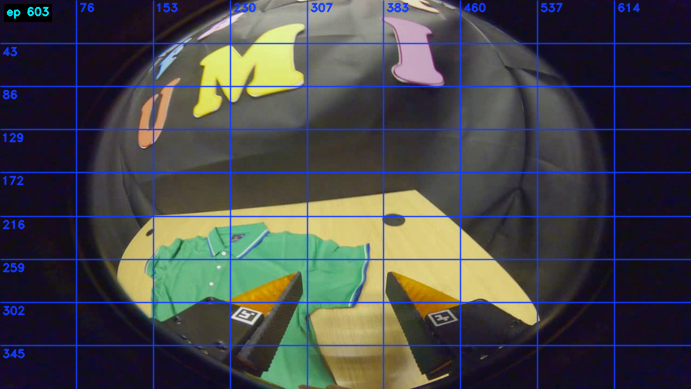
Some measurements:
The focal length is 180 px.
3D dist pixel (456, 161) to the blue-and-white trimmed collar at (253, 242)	0.581 meters
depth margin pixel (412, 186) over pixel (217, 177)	0.121 meters
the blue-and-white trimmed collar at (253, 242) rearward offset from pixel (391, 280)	0.191 meters
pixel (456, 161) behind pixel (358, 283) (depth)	0.202 meters
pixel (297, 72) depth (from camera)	0.290 meters
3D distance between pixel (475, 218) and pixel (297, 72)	0.731 meters
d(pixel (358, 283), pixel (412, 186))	0.389 meters
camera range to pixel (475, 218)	0.483 meters
